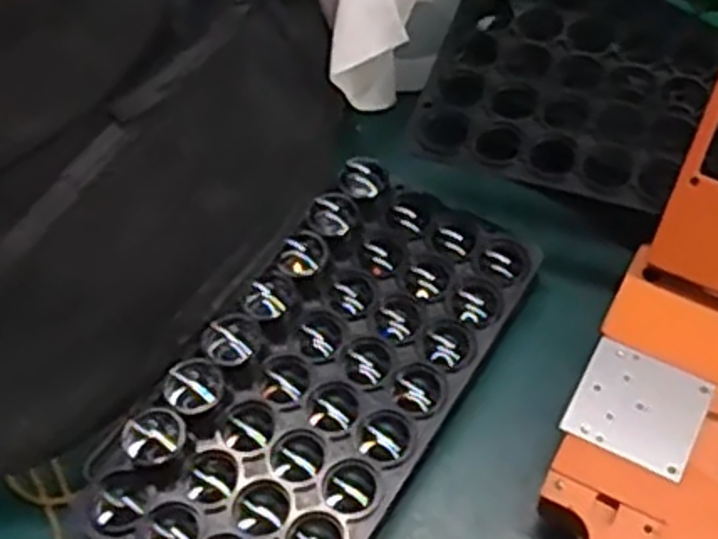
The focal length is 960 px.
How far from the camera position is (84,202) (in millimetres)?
425

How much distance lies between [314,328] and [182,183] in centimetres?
8.6

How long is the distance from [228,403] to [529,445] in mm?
125

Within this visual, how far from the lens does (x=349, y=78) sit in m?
0.45

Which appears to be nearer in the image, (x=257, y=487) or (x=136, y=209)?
(x=257, y=487)

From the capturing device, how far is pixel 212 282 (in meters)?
0.39

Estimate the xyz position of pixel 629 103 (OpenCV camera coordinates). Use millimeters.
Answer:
(118, -72, 411)

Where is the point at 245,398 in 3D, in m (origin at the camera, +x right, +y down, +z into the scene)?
(-0.045, 0.052, 0.392)

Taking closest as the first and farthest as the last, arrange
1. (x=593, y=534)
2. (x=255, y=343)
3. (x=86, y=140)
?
1. (x=593, y=534)
2. (x=255, y=343)
3. (x=86, y=140)

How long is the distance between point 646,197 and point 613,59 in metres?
0.08

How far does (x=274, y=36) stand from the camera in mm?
467

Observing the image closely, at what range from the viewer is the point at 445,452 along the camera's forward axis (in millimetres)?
399

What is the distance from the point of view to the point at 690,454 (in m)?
0.35

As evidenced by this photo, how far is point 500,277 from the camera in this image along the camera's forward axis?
0.41 meters

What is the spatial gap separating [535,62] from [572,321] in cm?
11.8

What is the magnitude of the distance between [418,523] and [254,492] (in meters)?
0.07

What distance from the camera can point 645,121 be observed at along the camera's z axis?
1.325 ft

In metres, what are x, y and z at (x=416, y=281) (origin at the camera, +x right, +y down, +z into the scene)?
(0.025, 0.005, 0.416)

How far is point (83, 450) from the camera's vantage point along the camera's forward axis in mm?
399

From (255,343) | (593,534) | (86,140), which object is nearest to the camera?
(593,534)

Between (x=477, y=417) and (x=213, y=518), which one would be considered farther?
(x=477, y=417)

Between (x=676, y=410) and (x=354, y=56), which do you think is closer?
(x=676, y=410)

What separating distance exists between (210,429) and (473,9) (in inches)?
9.00
